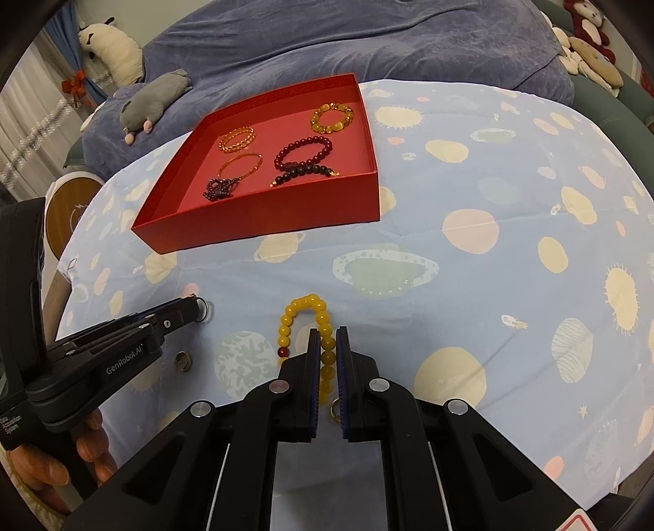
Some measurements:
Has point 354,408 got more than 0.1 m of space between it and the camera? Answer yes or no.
No.
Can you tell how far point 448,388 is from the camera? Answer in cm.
About 12.8 cm.
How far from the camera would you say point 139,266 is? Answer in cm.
About 24.2 cm.
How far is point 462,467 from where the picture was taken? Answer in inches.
About 1.6 in.
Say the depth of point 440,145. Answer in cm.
About 22.6 cm.
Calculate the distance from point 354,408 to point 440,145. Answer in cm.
About 26.3 cm.
